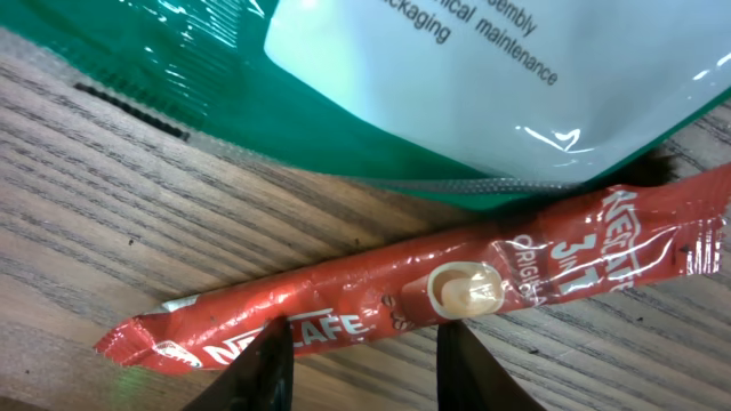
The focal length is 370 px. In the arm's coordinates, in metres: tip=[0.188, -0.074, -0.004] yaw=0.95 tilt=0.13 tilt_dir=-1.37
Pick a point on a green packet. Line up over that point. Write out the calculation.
Green packet: pixel (473, 103)
Where the gripper would land: (362, 336)
Gap right in the image: about 0.017 m
Gap up in the image: about 0.062 m
Image right, in the arm's axes = (cos(yaw), sin(yaw)) = (cos(0.95), sin(0.95)) = (0.582, 0.813)
Image up, in the arm's axes = (-sin(yaw), cos(yaw)) = (-0.813, 0.582)
Move = gap right * image right + gap up * image up = 0.017 * (0.582, 0.813) + 0.062 * (-0.813, 0.582) = (-0.041, 0.050) m
Goal = tip + move = (0.188, -0.074) + (-0.041, 0.050) = (0.147, -0.024) m
Distance to move = sqrt((-0.041)^2 + 0.050^2) = 0.065 m
Lined up already (within 0.02 m)? 0.065 >= 0.02, so no
